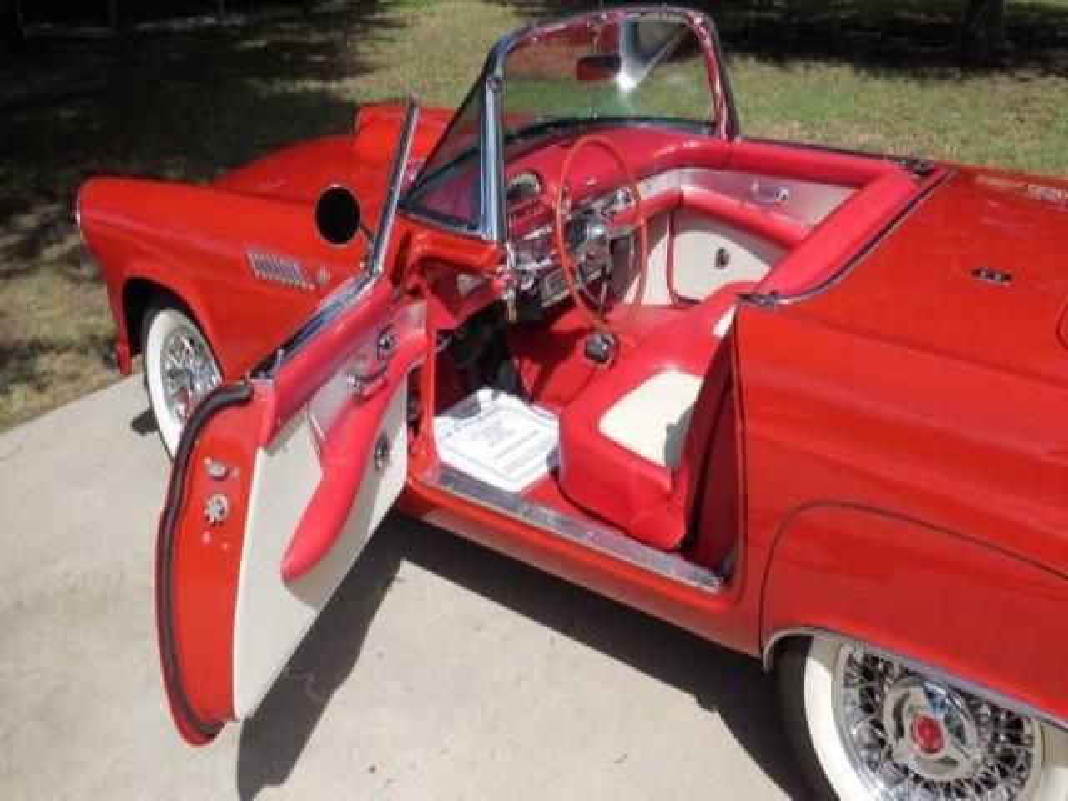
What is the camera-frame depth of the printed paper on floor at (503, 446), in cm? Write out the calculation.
Edges: (433, 438), (558, 438)
Real size parallel to the image plane ≈ 34.8 cm
Apparent size = 558 − 433 = 125 px
Focal length ≈ 1130 px
Distance = focal length × real size ÷ apparent size = 1130 × 34.8 ÷ 125 = 314.6 cm
